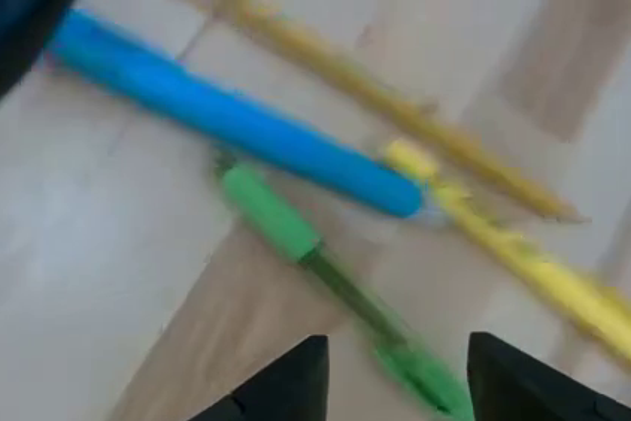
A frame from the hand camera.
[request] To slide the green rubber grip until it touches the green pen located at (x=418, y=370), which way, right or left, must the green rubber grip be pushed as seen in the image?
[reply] right
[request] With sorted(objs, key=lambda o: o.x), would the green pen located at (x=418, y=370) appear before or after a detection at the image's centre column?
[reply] after
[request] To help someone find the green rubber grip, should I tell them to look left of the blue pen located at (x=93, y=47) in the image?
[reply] no
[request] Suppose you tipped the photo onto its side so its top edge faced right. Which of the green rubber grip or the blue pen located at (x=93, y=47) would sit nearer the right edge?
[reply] the blue pen
